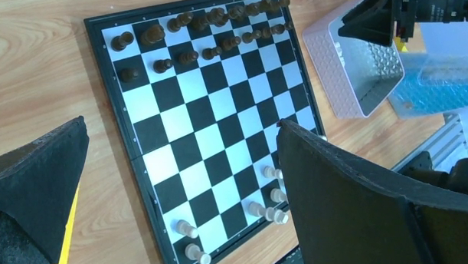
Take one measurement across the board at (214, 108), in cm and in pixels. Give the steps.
True size ≈ 31.3 cm
Endpoints: (182, 1), (252, 235)
Size in the image = √((252 - 182)² + (235 - 1)²) = 244 px
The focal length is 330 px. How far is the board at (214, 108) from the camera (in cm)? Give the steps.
Distance = focal length × true size / size in the image = 330 × 31.3 / 244 = 42.3 cm
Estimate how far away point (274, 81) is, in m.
0.481
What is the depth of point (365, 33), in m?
0.500
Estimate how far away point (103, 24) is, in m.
0.359
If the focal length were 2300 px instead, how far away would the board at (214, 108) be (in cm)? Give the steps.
Distance = focal length × true size / size in the image = 2300 × 31.3 / 244 = 295.0 cm
